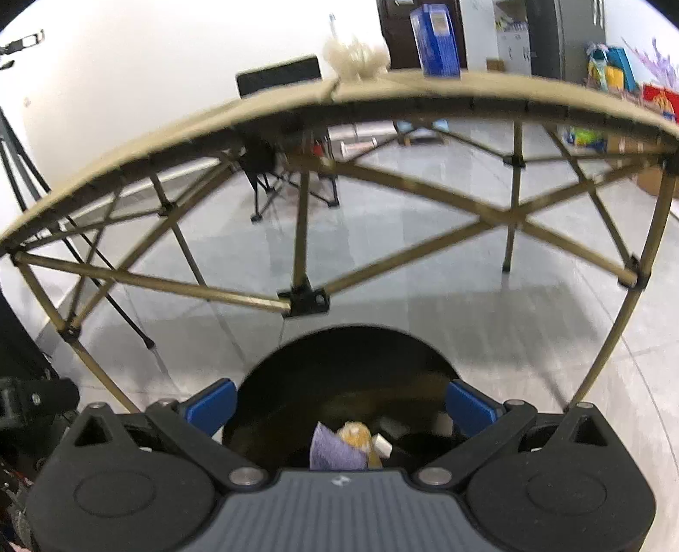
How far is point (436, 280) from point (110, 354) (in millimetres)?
949

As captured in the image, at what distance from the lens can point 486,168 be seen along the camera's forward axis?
1.37 metres

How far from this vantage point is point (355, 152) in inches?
68.62

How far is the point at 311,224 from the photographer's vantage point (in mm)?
1125

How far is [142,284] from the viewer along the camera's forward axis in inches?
11.48

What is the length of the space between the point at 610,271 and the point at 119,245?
1867 millimetres

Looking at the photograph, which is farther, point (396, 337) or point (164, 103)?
point (164, 103)

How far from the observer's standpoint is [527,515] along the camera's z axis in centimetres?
3.6

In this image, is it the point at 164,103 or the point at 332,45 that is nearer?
the point at 332,45

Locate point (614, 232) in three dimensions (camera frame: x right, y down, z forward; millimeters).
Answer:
(354, -67, 300)

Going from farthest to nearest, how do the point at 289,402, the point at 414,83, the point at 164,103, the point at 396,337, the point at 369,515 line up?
the point at 164,103
the point at 289,402
the point at 396,337
the point at 414,83
the point at 369,515

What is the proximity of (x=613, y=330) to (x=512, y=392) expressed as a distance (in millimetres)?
244

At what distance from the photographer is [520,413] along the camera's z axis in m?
0.07

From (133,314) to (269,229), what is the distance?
22.45 inches

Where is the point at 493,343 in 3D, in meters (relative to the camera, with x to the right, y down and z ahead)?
(0.319, 0.133, 0.598)

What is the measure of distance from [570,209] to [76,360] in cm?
185.2

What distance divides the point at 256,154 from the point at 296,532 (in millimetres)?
227

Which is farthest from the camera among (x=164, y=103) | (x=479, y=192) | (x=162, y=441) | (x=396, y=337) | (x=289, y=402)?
(x=164, y=103)

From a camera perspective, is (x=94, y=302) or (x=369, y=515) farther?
(x=94, y=302)

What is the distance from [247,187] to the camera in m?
1.59

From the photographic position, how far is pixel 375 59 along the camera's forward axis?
0.28m

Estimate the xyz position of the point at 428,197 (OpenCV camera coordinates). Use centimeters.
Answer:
(6.6, -5.9, 22.8)

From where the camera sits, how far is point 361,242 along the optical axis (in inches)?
38.46
